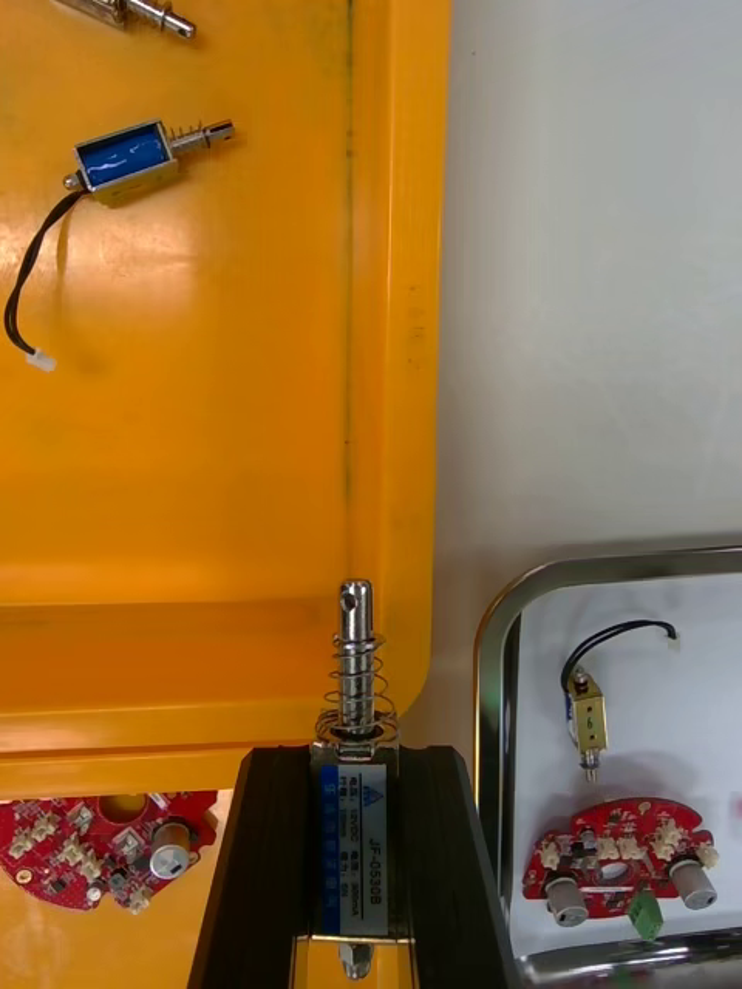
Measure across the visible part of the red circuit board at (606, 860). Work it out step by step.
Actual size ≈ 9.2 cm
Opposite edges: (522, 889), (701, 829)
Size in pixels = √((701 - 522)² + (889 - 829)²) = 189 px
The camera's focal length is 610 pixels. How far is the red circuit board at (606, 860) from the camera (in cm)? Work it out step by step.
Distance from the camera = focal length · actual size / size in pixels = 610 · 9.2 / 189 = 29.7 cm
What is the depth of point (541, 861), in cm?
28.8
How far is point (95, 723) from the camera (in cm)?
19.0
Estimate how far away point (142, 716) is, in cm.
19.1
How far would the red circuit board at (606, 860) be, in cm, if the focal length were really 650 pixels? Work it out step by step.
Distance from the camera = focal length · actual size / size in pixels = 650 · 9.2 / 189 = 31.6 cm
